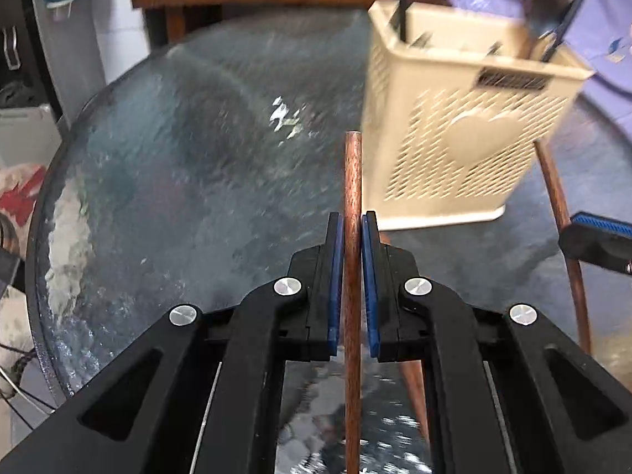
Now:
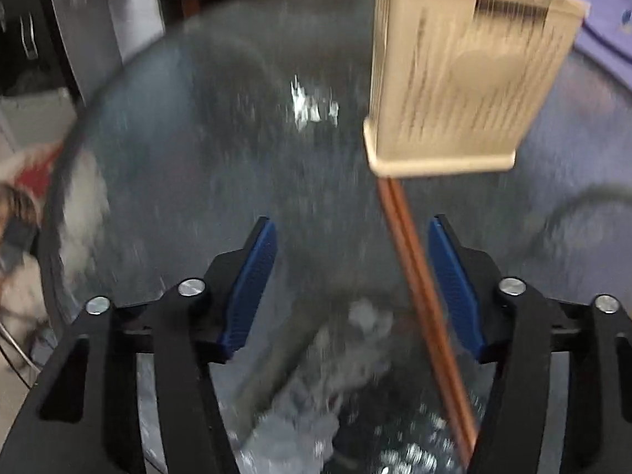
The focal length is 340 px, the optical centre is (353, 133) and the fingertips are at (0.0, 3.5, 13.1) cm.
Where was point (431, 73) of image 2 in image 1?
[425, 140]
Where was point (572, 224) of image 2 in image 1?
[554, 264]
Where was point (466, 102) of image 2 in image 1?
[459, 166]
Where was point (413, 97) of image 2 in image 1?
[406, 161]
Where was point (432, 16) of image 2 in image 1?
[429, 85]
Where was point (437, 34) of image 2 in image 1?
[433, 102]
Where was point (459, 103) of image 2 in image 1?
[451, 166]
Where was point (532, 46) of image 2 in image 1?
[530, 109]
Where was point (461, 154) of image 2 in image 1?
[450, 210]
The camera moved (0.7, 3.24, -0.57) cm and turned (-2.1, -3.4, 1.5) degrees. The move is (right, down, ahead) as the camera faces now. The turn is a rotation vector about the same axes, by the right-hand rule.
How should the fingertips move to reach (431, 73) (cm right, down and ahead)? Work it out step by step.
Match in image 1: (425, 140)
Lens distortion: small
Without the rotation = (425, 140) rotated by (2.1, 3.4, -1.5) degrees = (446, 125)
Disparity in y = 125 - 73 = 52 px
Pixels from centre = 125 - 133 = -8 px
Depth = (focal length · move down - pixels from centre · move ahead) / disparity = (340 · 3.24 - (-8) · (-0.57)) / 52 = (1101.6 - 4.56) / 52 = 1097.04 / 52 = 21.1 cm
Right of the camera = (x - centre x) · depth / focal length = (431 - 353) · 21.1 / 340 = 4.8 cm
Down from the camera = (y - centre y) · depth / focal length = (73 - 133) · 21.1 / 340 = -3.7 cm
From the fingertips = (right, down, depth) - fingertips = (4.8, -3.7, 21.1) - (0.0, 3.5, 13.1) = (4.8, -7.2, 8.0) cm
Would the fingertips close on that exact spot? no
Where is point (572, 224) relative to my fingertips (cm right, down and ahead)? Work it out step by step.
Match in image 1: (554, 264)
Lens distortion: too large to triangulate
Depth by eye ≈ 23.9 cm
Right of the camera ≈ 18.6 cm
Down from the camera ≈ 7.8 cm
From the fingertips = (right, down, depth) - fingertips = (18.6, 7.8, 23.9) - (0.0, 3.5, 13.1) = (18.6, 4.3, 10.8) cm
Would the fingertips close on that exact spot? no
